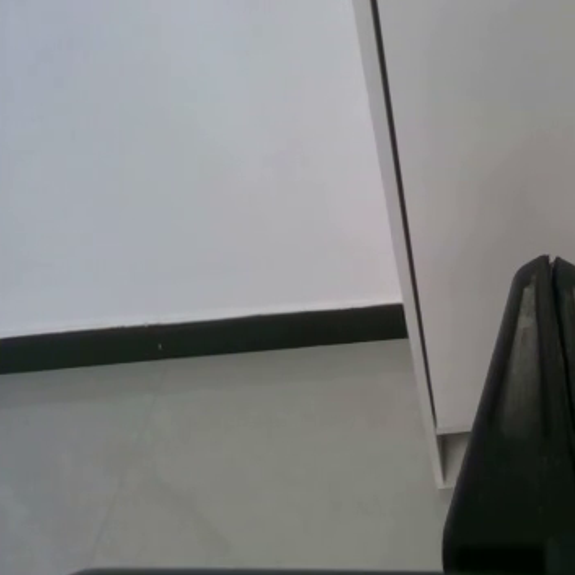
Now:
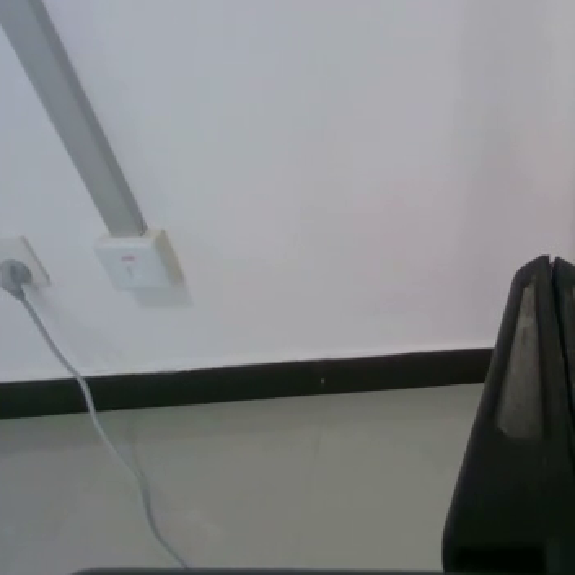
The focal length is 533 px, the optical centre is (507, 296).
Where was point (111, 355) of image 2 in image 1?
out of view
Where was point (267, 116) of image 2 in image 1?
out of view
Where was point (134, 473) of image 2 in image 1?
out of view
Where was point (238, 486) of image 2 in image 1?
[52, 457]
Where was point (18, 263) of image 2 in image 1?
out of view
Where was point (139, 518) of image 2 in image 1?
out of view
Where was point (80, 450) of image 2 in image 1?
out of view
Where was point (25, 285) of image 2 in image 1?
out of view
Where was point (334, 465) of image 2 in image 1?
[156, 433]
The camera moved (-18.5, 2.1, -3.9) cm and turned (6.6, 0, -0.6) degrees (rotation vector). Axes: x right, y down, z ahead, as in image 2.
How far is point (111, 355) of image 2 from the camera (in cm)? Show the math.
Match in image 1: out of view, so can't triangulate
Estimated depth ≈ 57.3 cm
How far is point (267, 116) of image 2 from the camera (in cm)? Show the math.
Match in image 1: out of view, so can't triangulate
Estimated depth ≈ 46.3 cm
